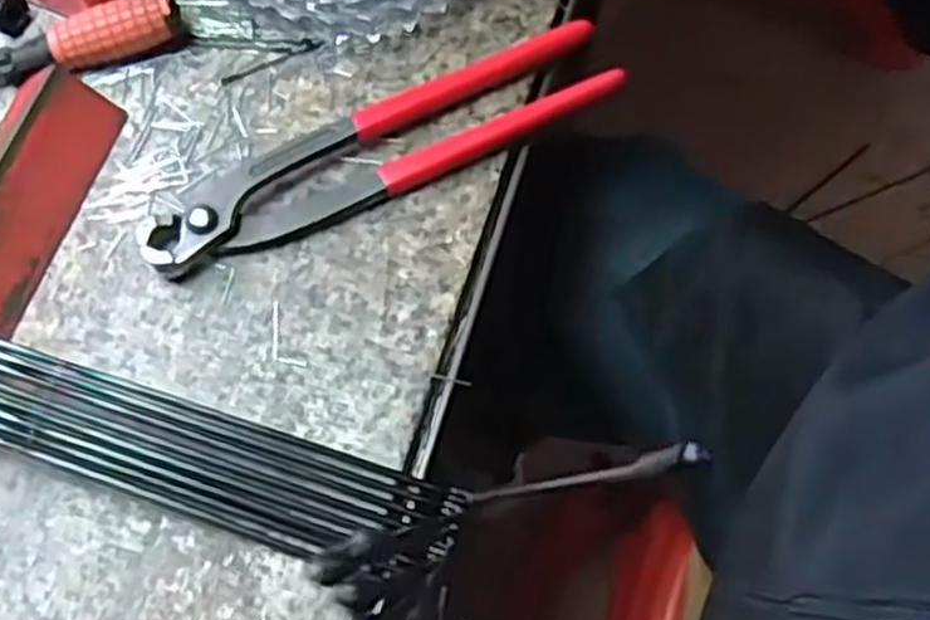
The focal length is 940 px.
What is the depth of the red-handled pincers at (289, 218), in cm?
37.1
